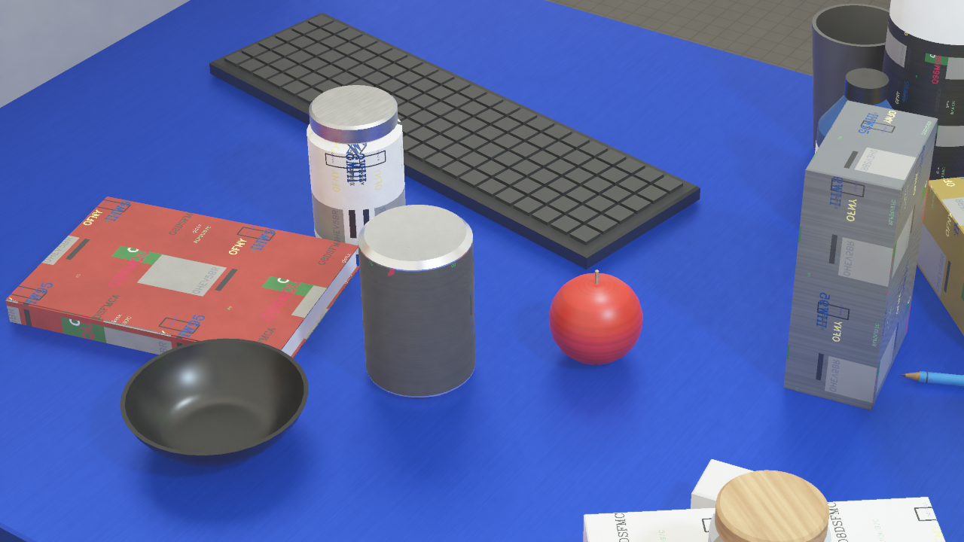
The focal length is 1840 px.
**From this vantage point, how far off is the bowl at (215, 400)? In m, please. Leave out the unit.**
1.21

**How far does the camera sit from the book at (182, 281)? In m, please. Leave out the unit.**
1.30

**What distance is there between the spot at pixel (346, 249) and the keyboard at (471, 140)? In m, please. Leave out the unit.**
0.18

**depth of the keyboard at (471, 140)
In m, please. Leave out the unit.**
1.46

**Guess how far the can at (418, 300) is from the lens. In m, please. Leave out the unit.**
1.17

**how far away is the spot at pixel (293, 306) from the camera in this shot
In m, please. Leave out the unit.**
1.27

